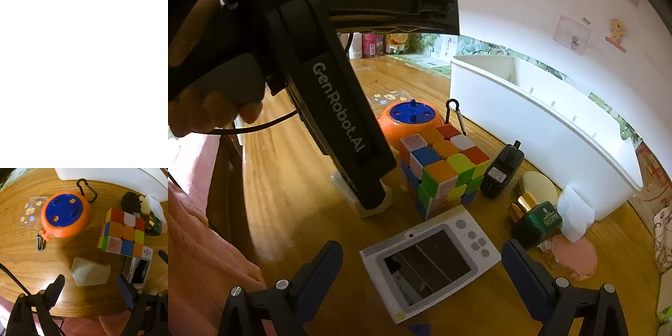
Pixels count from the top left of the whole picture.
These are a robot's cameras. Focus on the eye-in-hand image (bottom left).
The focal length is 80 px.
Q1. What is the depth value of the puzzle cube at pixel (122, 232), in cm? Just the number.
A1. 8.6

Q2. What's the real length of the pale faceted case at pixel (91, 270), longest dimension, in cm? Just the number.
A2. 6.3

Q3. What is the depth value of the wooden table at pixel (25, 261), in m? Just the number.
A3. 0.127

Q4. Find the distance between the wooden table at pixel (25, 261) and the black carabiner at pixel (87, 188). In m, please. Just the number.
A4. 0.202

